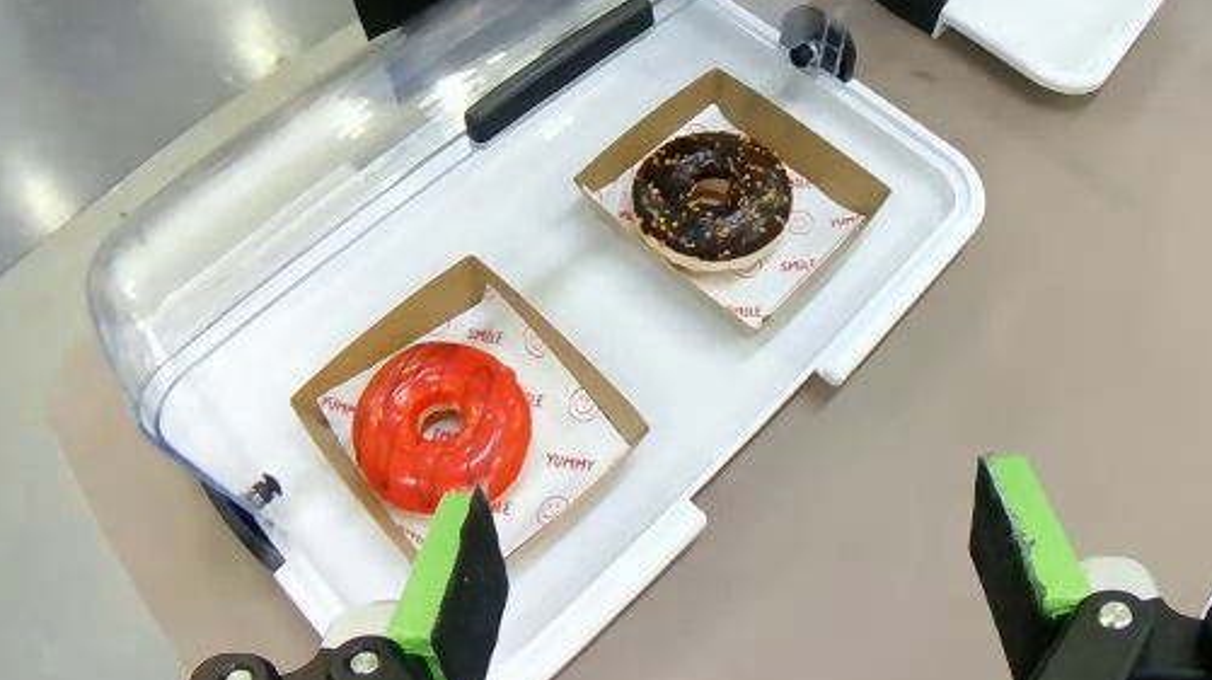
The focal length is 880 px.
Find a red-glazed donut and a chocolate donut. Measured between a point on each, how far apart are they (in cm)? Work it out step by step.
Red-glazed donut: pixel (412, 468), depth ≈ 39.4 cm
Chocolate donut: pixel (712, 189), depth ≈ 50.5 cm
Gap in the image plane ≈ 19.9 cm
Depth gap = 50.5 - 39.4 = 11.1 cm
Distance = √(gap in the image plane² + depth gap²) = √(19.9² + 11.1²) = 22.8 cm
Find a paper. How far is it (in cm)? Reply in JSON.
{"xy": [574, 448], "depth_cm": 44.2}
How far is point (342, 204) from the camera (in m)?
0.314
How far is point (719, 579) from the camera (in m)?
0.416
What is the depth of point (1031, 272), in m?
0.530
